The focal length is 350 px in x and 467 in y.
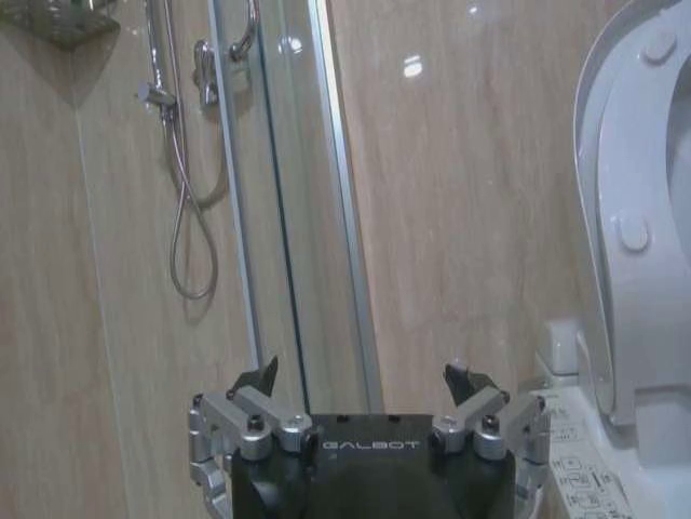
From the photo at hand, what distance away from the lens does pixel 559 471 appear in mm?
412

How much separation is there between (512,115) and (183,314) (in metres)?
0.960

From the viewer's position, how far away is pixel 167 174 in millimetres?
1018

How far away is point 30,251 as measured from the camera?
3.088ft

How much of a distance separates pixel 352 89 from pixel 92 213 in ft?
2.817

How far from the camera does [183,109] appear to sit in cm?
98.5

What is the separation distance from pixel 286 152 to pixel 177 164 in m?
0.573

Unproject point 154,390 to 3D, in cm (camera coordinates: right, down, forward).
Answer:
(-58.6, 28.8, 105.0)

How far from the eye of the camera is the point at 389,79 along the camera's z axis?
903mm

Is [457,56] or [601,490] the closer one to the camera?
[601,490]

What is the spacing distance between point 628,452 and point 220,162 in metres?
0.955

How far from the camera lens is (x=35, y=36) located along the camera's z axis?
101.4 cm

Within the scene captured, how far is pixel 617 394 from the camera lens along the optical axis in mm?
446

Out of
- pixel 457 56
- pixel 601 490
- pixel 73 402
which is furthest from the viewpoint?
pixel 73 402

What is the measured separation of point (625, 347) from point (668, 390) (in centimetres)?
6.1

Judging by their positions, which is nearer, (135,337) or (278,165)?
(278,165)

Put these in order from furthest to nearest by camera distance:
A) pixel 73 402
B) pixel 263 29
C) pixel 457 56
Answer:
1. pixel 73 402
2. pixel 457 56
3. pixel 263 29

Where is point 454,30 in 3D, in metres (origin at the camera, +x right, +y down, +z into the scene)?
(0.255, -0.427, 0.863)

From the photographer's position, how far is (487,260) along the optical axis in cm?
82.0

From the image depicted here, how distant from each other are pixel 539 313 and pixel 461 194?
0.885 feet

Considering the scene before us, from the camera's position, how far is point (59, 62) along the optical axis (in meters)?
1.063

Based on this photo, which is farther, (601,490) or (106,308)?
(106,308)

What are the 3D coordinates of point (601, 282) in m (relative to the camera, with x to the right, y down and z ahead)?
(0.328, 0.020, 0.456)
